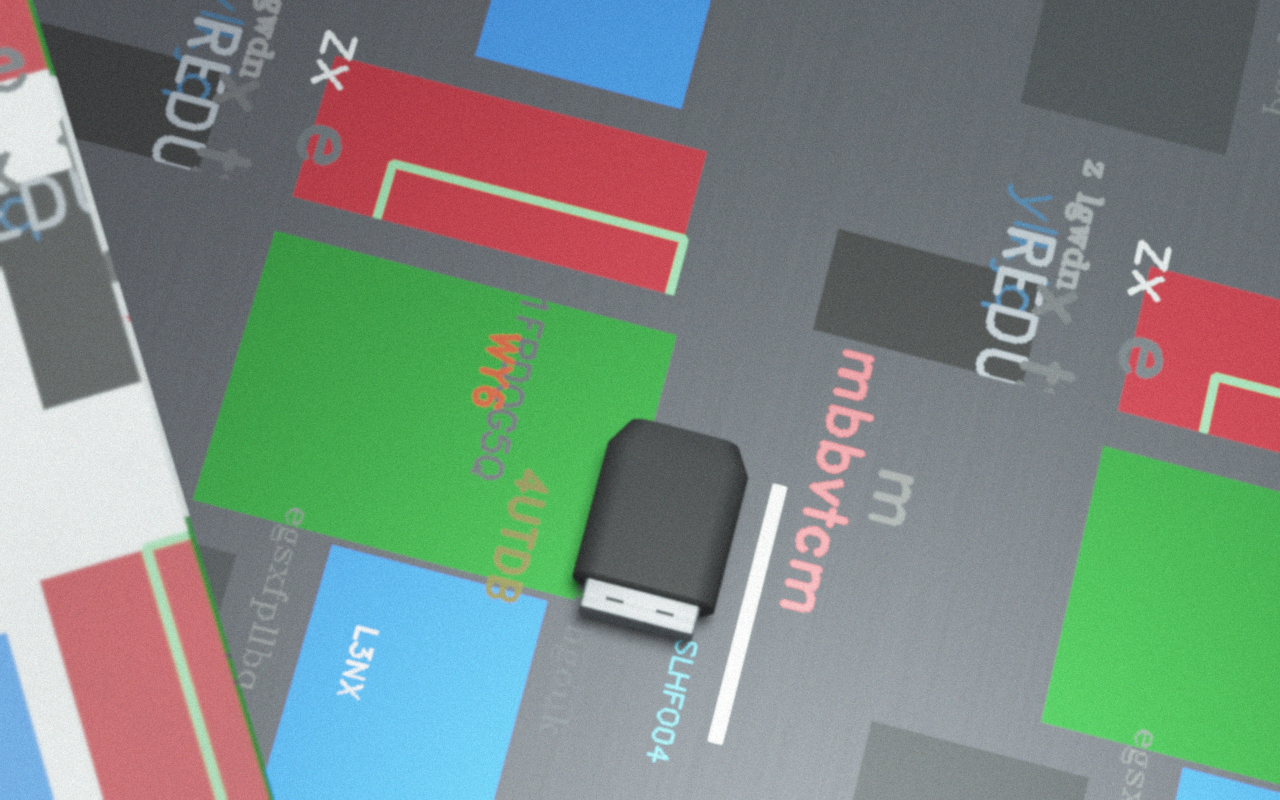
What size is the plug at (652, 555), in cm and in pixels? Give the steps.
Physical span: about 4.5 cm
Endpoints: (634, 627), (685, 429)
Span in pixels = sqrt((685 - 634)^2 + (627 - 429)^2) = 204 px
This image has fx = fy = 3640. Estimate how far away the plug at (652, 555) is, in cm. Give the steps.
Distance from the camera = focal length * physical span / span in pixels = 3640 * 4.5 / 204 = 80.3 cm
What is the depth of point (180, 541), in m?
0.468
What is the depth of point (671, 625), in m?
0.772
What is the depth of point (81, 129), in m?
0.809
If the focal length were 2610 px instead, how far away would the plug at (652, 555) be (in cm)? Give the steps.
Distance from the camera = focal length * physical span / span in pixels = 2610 * 4.5 / 204 = 57.6 cm
